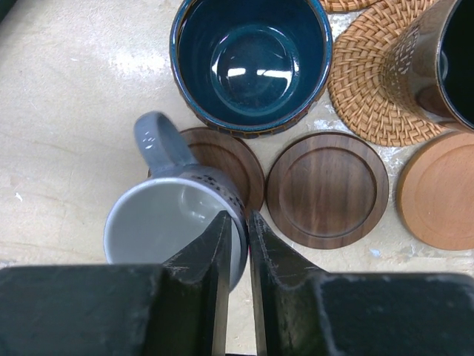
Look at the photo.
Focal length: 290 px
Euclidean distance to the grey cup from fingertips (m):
0.055
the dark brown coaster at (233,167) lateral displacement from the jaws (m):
left 0.005
